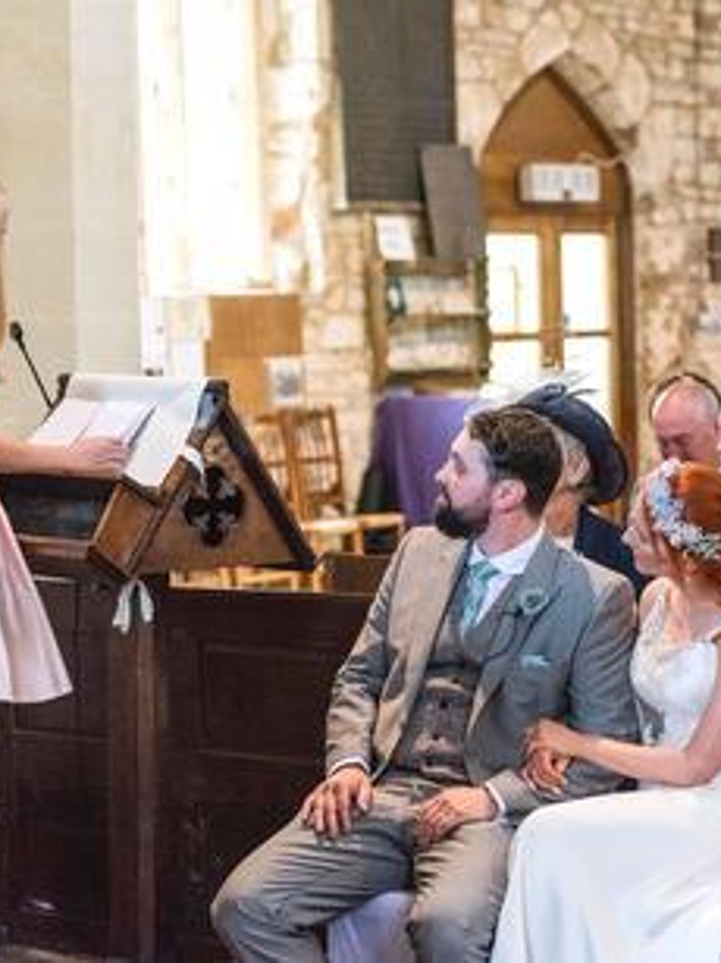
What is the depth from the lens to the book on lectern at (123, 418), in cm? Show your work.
Edges: (31, 433), (190, 433)
Real size parallel to the image plane ≈ 33.4 cm
Apparent size = 190 - 31 = 159 px
Focal length ≈ 2340 px
Depth = focal length · real size / apparent size = 2340 · 33.4 / 159 = 491.5 cm
